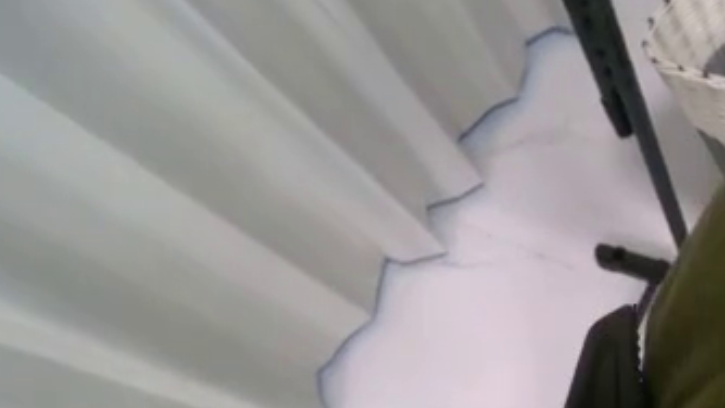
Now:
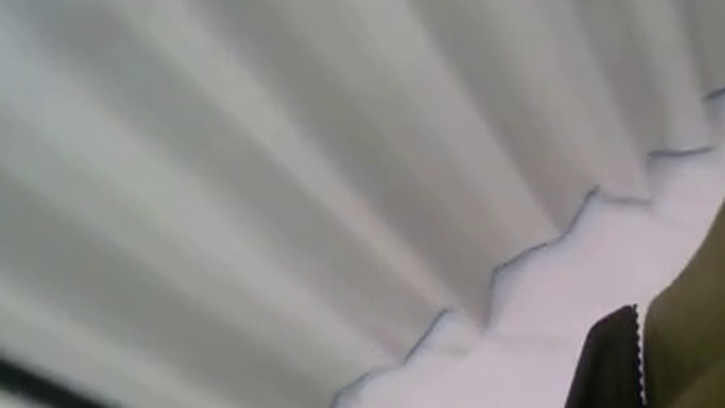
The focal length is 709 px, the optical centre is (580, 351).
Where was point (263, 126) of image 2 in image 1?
[10, 329]
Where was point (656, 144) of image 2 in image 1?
[431, 197]
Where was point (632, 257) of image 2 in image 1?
[448, 311]
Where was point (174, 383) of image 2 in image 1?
out of view
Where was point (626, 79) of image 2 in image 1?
[376, 150]
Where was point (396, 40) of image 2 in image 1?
[124, 193]
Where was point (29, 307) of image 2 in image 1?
out of view
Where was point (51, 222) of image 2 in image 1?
out of view
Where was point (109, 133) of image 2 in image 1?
out of view
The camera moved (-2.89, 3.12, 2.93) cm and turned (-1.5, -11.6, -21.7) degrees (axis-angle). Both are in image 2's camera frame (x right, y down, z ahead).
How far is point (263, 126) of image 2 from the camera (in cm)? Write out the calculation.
Same point in image 1: (10, 329)
Lens distortion: too large to triangulate
Depth: about 101.2 cm
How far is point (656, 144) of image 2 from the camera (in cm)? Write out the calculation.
Same point in image 1: (431, 197)
Lens distortion: small
Corrected for the turn = (431, 197) rotated by (1.5, 11.6, 21.7) degrees = (643, 163)
Parallax in y = 163 - 144 = 19 px
Pixels from centre = 163 - 351 = -188 px
Depth = (focal length * move down - pixels from centre * move ahead) / parallax = (709 * 3.12 - (-188) * 2.93) / 19 = (2212.08 - (-550.84)) / 19 = 2762.92 / 19 = 145.4 cm
